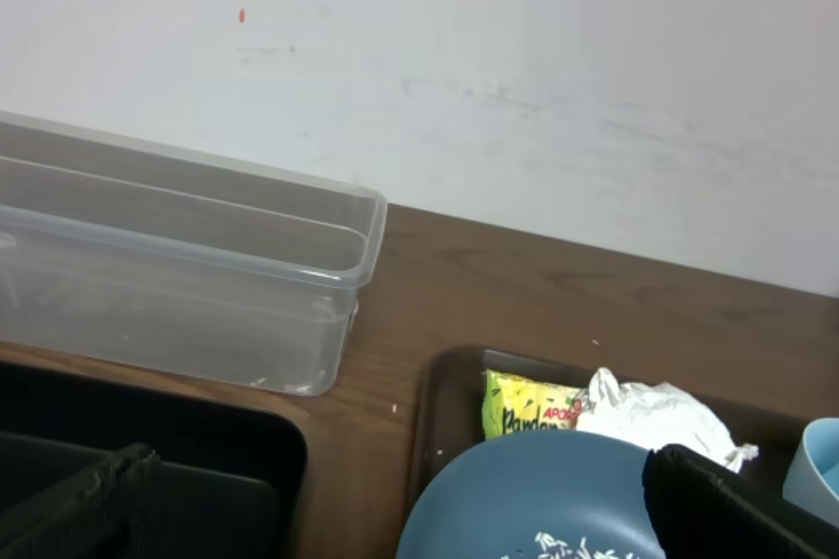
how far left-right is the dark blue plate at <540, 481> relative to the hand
Right 7.5cm
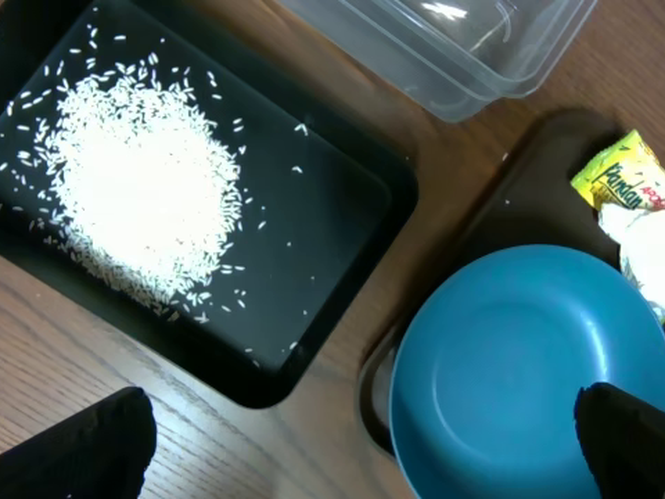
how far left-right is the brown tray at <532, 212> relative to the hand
Right 13.1cm
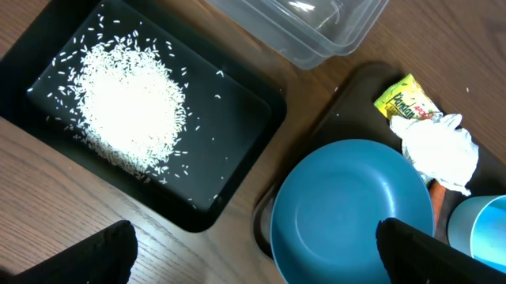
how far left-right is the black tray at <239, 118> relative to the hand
Left 1.8cm
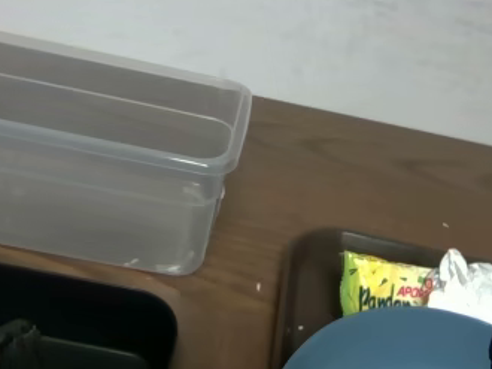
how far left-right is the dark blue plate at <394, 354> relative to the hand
Right 7.5cm
